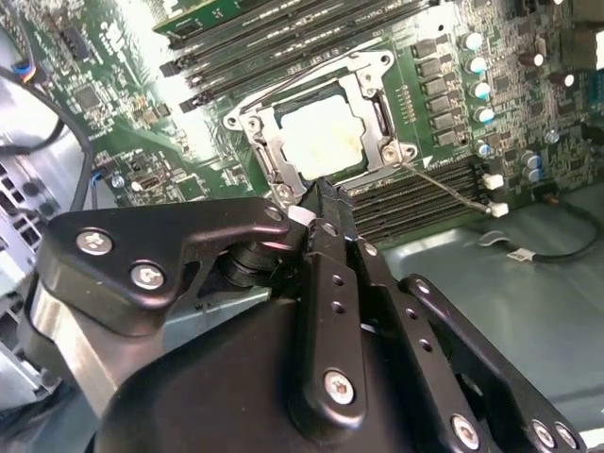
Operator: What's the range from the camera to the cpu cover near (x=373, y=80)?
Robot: About 20.7 centimetres from the camera.
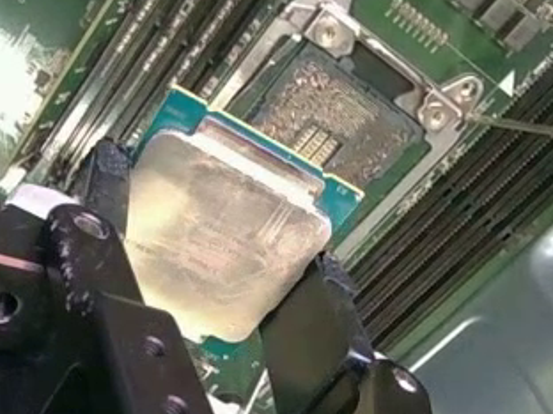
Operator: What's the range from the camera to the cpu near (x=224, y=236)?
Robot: About 14.4 centimetres from the camera.
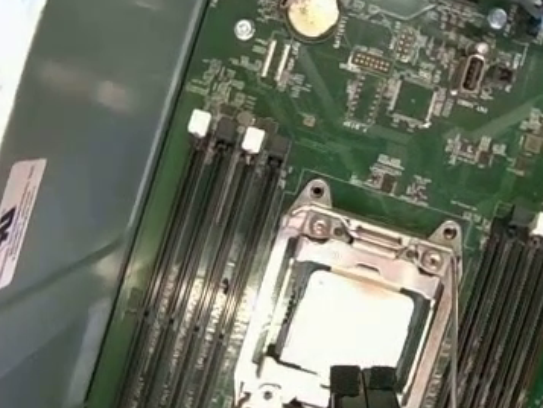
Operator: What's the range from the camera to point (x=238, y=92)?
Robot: About 23.8 centimetres from the camera.
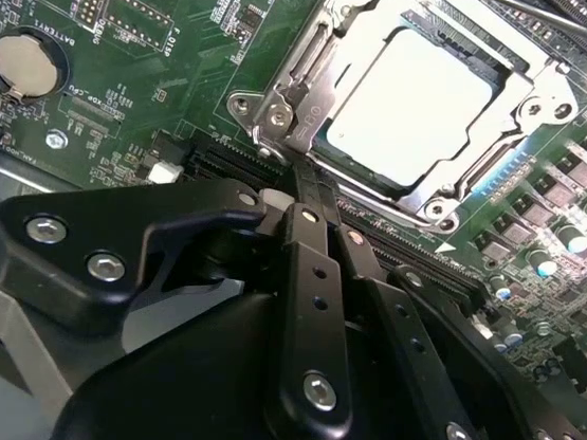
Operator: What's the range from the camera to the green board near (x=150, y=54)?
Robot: About 13.3 centimetres from the camera.
